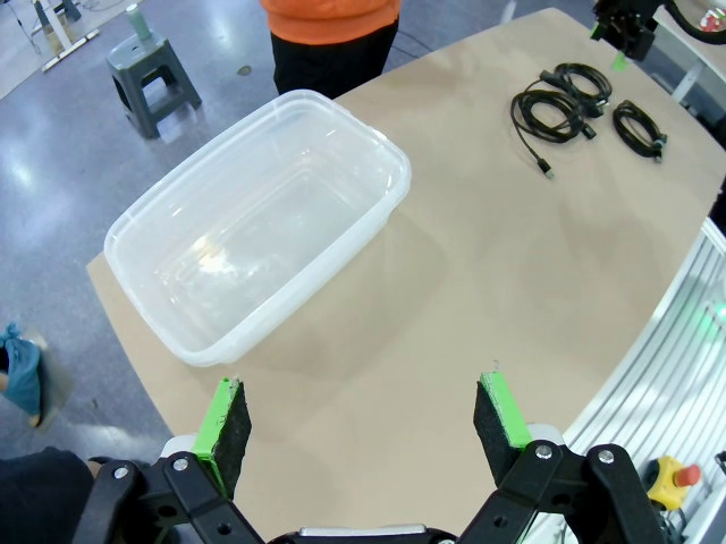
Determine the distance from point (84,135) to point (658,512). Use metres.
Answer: My estimate is 2.667 metres.
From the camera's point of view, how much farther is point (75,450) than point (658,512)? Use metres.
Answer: Point (75,450) sits 0.702 metres further back.
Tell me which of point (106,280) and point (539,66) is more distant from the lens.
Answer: point (539,66)
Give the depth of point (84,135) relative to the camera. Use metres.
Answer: Roughly 1.782 metres.
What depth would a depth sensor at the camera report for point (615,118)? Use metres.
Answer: Estimated at 0.647 metres.
